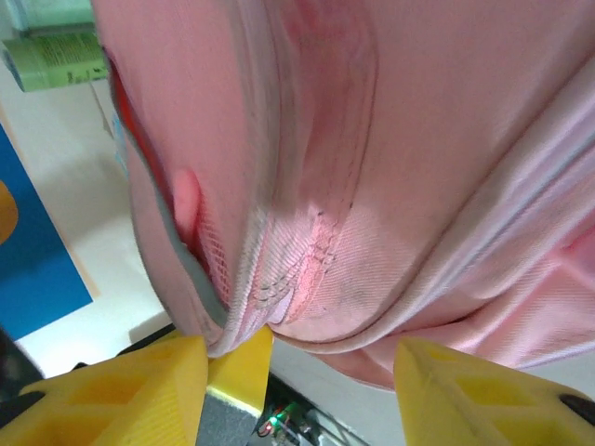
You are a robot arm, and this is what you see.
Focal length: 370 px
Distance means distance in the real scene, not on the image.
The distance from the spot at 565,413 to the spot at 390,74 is 7.8cm.
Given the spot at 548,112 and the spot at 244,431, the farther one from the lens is the spot at 244,431.
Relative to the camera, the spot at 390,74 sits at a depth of 9.1cm.
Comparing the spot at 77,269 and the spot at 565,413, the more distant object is the spot at 77,269.
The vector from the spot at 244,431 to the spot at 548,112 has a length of 16.1cm.
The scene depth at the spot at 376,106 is 9.6cm.
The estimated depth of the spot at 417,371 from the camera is 7.6cm.
